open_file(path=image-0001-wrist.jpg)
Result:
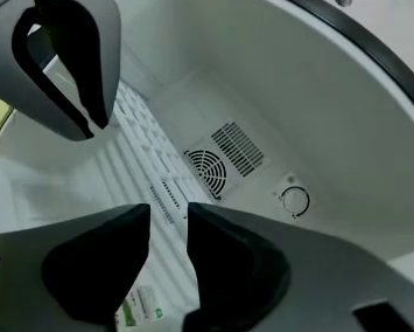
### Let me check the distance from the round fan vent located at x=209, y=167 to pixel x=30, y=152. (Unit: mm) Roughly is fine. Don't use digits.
Three hundred six millimetres.

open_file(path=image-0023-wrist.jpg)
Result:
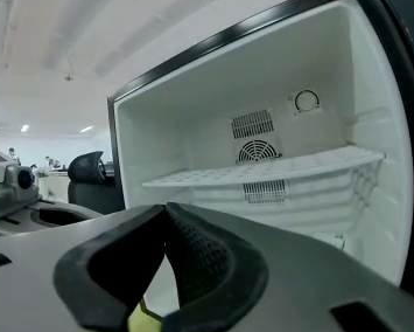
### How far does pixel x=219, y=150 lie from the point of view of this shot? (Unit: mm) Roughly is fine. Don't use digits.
Four hundred twenty-four millimetres.

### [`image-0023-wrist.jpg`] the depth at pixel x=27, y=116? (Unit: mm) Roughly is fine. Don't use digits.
Two thousand seven hundred twenty-six millimetres.

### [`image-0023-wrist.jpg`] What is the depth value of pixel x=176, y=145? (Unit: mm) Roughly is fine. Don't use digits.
Four hundred twenty-two millimetres.

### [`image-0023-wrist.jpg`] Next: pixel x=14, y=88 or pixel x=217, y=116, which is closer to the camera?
Pixel x=217, y=116.

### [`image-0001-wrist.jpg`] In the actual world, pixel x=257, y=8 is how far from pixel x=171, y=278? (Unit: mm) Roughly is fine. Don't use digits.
Three hundred ninety-two millimetres.

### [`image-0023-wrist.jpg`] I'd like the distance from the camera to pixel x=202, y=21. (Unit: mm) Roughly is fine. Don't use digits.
Two thousand five hundred twenty-six millimetres.

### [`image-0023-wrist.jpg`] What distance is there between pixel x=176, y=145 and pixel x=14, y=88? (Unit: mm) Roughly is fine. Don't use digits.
Four thousand eight hundred ninety-two millimetres.

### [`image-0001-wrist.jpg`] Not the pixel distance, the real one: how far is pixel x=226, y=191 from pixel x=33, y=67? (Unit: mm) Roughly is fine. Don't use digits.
Two hundred eighty-two millimetres.

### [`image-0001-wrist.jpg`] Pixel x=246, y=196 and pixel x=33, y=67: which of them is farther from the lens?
Pixel x=246, y=196.

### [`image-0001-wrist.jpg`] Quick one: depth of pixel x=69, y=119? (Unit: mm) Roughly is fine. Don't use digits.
Eighty-five millimetres.

